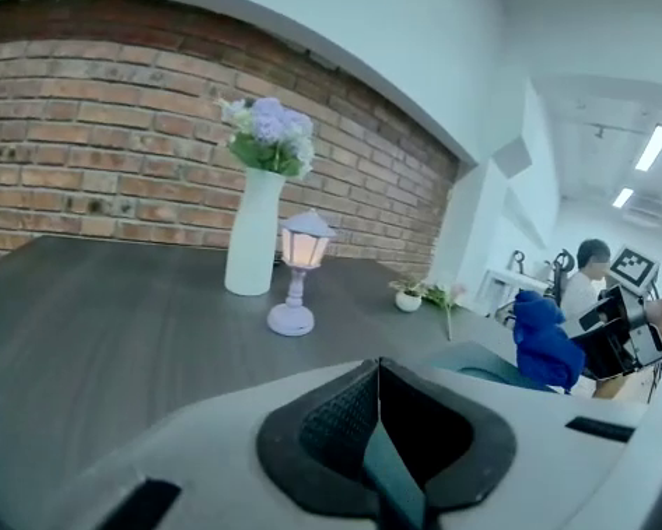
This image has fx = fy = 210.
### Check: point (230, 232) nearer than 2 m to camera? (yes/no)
Yes

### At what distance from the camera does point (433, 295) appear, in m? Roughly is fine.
0.56 m

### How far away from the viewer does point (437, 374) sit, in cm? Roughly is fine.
9 cm

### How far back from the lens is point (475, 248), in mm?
1074 mm

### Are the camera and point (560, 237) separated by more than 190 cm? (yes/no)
Yes

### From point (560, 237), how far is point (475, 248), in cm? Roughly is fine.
405 cm

